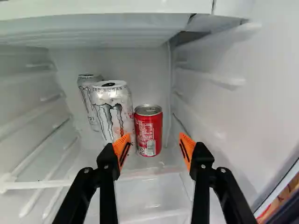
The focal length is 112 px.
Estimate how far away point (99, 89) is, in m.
0.17
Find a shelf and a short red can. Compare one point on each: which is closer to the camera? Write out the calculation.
Shelf: at (94, 35), depth ≈ 18.1 cm
Short red can: at (148, 130), depth ≈ 21.1 cm
Compare the depths: 18.1 < 21.1
Closer to the camera: shelf
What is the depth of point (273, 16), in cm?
9.6
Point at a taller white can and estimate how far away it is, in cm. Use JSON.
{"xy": [112, 112], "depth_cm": 17.3}
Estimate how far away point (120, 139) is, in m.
0.17
